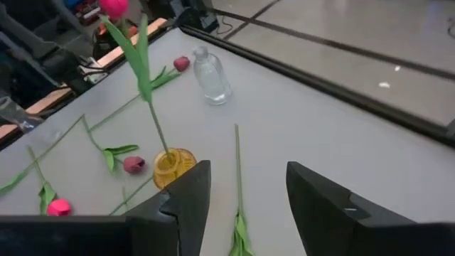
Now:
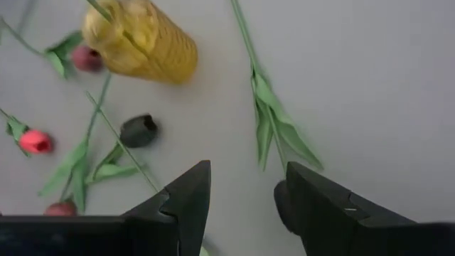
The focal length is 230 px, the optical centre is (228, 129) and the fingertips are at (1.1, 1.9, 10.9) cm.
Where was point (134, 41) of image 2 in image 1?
[178, 176]
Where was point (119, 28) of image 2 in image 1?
[174, 168]
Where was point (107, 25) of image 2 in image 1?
[169, 163]
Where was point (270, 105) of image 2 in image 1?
[242, 239]
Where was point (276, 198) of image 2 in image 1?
out of view
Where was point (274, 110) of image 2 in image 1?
[244, 242]
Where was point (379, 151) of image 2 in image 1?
out of view
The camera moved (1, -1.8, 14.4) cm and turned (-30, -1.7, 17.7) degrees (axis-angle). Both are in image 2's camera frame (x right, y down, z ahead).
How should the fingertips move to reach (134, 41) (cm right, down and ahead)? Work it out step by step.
Match in image 1: (178, 176)
Lens distortion: small
Without the rotation = (178, 176) rotated by (30, 1.7, -17.7) degrees = (182, 67)
Shift in x = 182 - 134 = 48 px
Pixels from centre = 182 - 228 = -46 px
Depth = (focal length * move right - pixels from centre * move ahead) / shift = (230 * 1 - (-46) * 14.4) / 48 = (230 - (-662.4)) / 48 = 892.4 / 48 = 18.6 cm
Right of the camera = (x - centre x) * depth / focal length = (134 - 228) * 18.6 / 230 = -7.6 cm
Down from the camera = (y - centre y) * depth / focal length = (41 - 129) * 18.6 / 230 = -7.1 cm
Offset = (right, down, depth) - fingertips = (-7.6, -7.1, 18.6) - (1.1, 1.9, 10.9) = (-8.7, -9.0, 7.7) cm
Would closing now pinch that exact spot? no
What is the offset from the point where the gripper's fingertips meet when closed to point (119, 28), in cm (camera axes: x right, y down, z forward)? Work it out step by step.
Match in image 1: (174, 168)
Lens distortion: small
Without the rotation = (174, 168) rotated by (30, 1.7, -17.7) degrees = (175, 60)
Shift in x = 175 - 119 = 56 px
Pixels from centre = 175 - 228 = -53 px
Depth = (focal length * move right - pixels from centre * move ahead) / shift = (230 * 1 - (-53) * 14.4) / 56 = (230 - (-763.2)) / 56 = 993.2 / 56 = 17.7 cm
Right of the camera = (x - centre x) * depth / focal length = (119 - 228) * 17.7 / 230 = -8.4 cm
Down from the camera = (y - centre y) * depth / focal length = (28 - 129) * 17.7 / 230 = -7.8 cm
Offset = (right, down, depth) - fingertips = (-8.4, -7.8, 17.7) - (1.1, 1.9, 10.9) = (-9.5, -9.7, 6.8) cm
Would closing now pinch that exact spot? no
